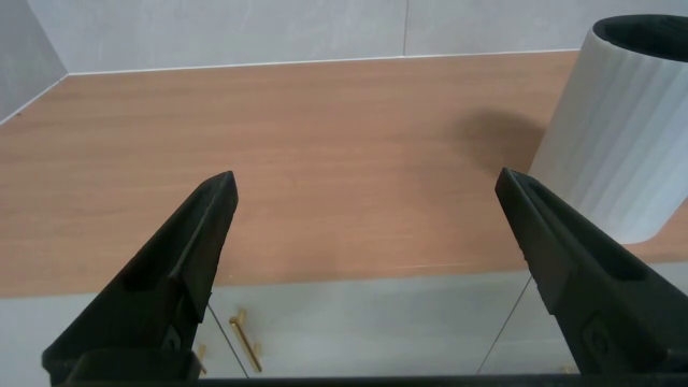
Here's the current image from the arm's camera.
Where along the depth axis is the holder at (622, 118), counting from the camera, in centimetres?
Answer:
31.7 centimetres.
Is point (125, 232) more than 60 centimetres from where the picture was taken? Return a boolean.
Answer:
False
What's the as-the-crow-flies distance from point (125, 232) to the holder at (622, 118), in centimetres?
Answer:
53.0 centimetres.
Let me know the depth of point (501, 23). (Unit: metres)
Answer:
0.768 metres.
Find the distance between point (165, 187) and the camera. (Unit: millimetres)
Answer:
467 millimetres.
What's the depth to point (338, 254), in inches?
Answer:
14.9 inches.
